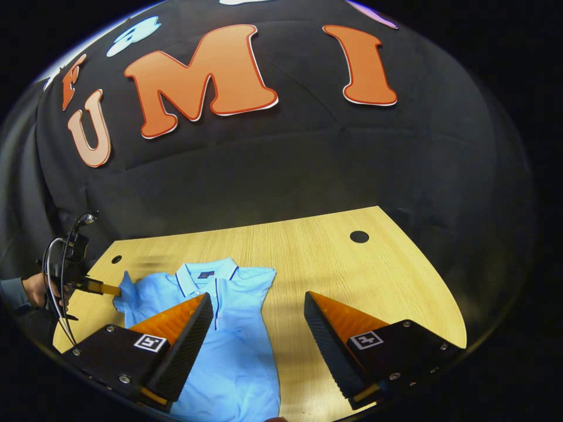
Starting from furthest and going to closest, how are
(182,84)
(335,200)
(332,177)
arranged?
(335,200) → (332,177) → (182,84)

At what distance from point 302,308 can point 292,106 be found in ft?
1.490

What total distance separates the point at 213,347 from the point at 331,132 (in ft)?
1.791

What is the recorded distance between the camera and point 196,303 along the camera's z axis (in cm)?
11.2

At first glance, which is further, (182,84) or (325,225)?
(325,225)

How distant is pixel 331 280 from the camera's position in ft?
1.152

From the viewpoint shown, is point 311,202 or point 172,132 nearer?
point 172,132

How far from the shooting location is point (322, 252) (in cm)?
43.0

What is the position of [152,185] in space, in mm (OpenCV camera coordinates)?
(-366, -88, 446)

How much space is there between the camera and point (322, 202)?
0.534 meters

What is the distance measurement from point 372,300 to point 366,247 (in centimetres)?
16.5

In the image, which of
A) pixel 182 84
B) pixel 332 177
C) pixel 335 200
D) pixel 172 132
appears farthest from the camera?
pixel 335 200

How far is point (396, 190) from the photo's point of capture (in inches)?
19.86

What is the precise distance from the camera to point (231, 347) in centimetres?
22.5

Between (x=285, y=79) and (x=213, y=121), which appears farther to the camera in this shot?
(x=213, y=121)

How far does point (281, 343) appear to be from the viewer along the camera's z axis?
0.774 feet

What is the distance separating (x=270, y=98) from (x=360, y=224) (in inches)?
16.81

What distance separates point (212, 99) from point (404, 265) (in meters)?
0.584

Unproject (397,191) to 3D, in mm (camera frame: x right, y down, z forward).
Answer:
(366, -69, 507)

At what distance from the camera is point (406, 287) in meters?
0.288

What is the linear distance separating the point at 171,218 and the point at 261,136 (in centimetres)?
40.3

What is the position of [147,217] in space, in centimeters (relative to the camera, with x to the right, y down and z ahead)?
(-44.9, 2.3, 51.9)

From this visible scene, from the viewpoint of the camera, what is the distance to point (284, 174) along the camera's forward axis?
462mm
